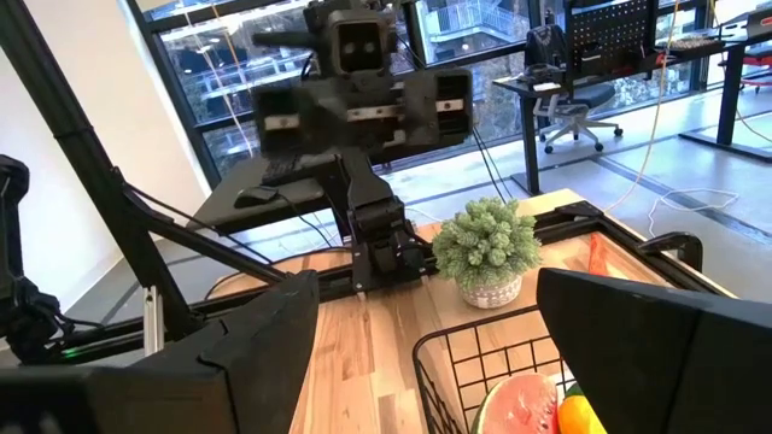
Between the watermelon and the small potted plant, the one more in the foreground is the watermelon.
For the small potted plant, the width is 13.5cm.
